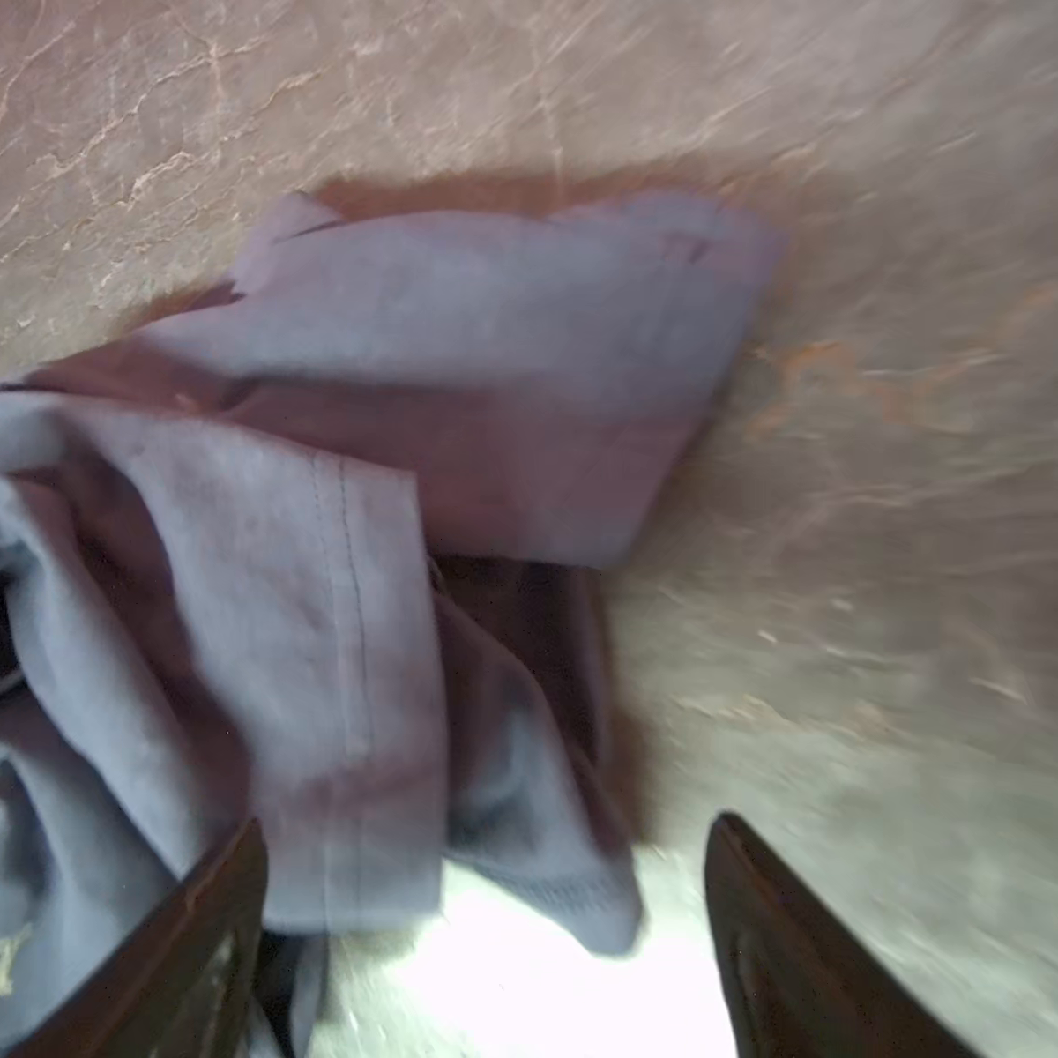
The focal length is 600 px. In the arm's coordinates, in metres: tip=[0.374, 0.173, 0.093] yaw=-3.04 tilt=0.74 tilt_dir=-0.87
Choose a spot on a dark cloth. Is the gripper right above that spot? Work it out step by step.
Dark cloth: pixel (115, 626)
Where the gripper would land: (573, 768)
Gap right in the image ≈ -0.086 m
Gap up in the image ≈ 0.032 m
Image right, in the arm's axes = (cos(yaw), sin(yaw)) = (cos(-3.04), sin(-3.04)) = (-0.995, -0.101)
Image up, in the arm's axes = (-sin(yaw), cos(yaw)) = (0.101, -0.995)
Move = gap right × image right + gap up × image up = -0.086 × (-0.995, -0.101) + 0.032 × (0.101, -0.995) = (0.089, -0.023) m
Goal = tip + move = (0.374, 0.173) + (0.089, -0.023) = (0.463, 0.150) m
Distance to move = √(0.089² + (-0.023)²) = 0.092 m
Lined up (within 0.02 m)? 0.092 ≥ 0.02, so no
